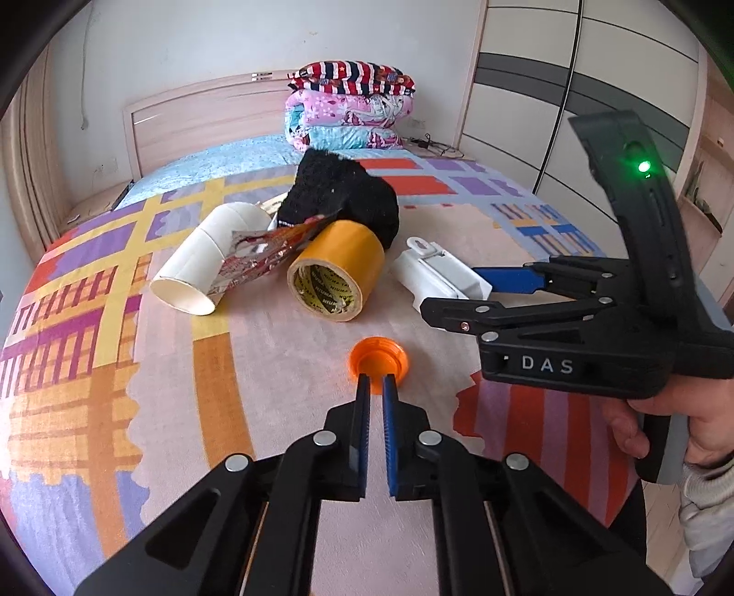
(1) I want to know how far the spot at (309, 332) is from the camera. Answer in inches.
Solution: 6.5 in.
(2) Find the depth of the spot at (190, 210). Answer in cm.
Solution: 24.4 cm.
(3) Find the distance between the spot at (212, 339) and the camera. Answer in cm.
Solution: 15.0 cm.
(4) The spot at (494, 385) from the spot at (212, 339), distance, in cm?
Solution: 17.3 cm.
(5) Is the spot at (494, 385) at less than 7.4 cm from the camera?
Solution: No.
